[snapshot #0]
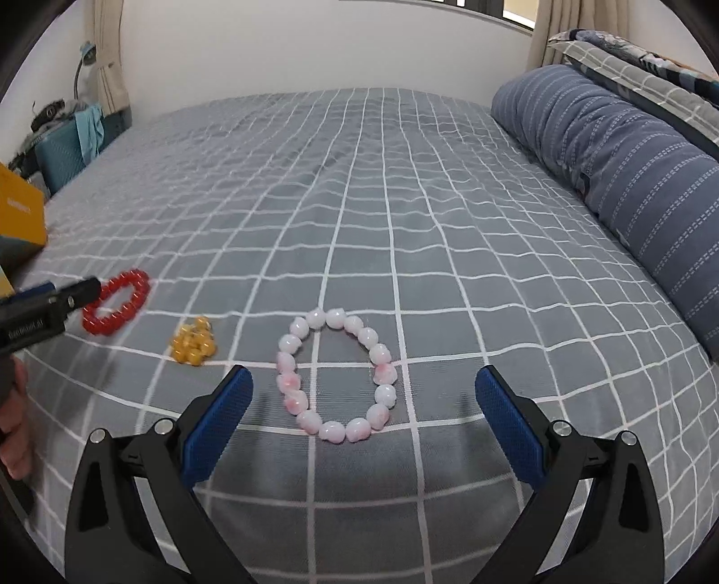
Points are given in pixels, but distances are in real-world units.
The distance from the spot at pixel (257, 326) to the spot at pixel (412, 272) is 11.8 centimetres.
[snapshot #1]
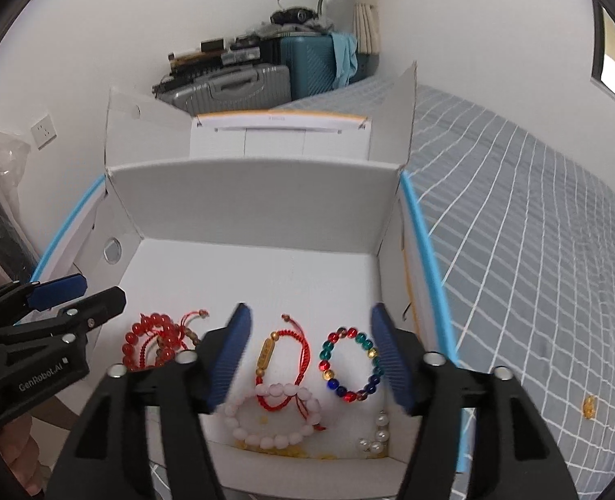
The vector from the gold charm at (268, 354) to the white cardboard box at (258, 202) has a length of 14.7 centimetres.
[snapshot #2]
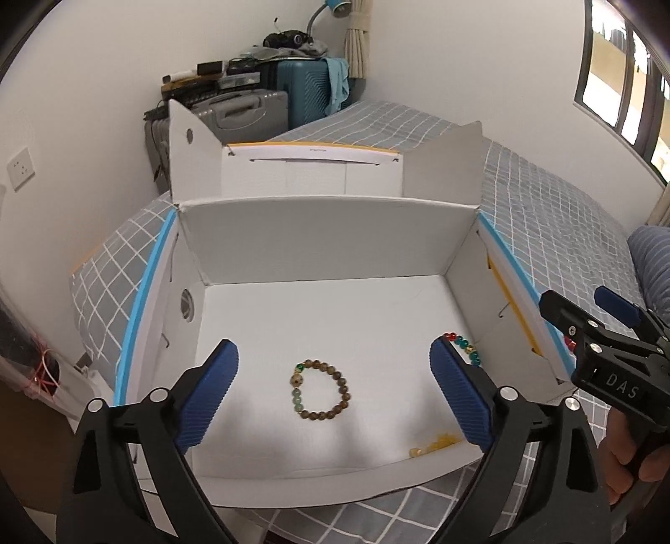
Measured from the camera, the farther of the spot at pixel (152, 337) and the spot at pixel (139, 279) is the spot at pixel (139, 279).
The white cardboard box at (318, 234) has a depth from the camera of 26.4 centimetres.
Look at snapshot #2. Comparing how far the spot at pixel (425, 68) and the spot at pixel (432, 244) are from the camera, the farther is the spot at pixel (425, 68).
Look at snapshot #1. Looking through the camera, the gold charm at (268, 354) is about 21.0 centimetres away.
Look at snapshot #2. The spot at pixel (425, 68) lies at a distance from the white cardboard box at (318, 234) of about 112.2 centimetres.
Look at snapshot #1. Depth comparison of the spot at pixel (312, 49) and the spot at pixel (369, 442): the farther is the spot at pixel (312, 49).
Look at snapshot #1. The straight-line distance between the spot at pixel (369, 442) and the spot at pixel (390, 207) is 21.7 centimetres.
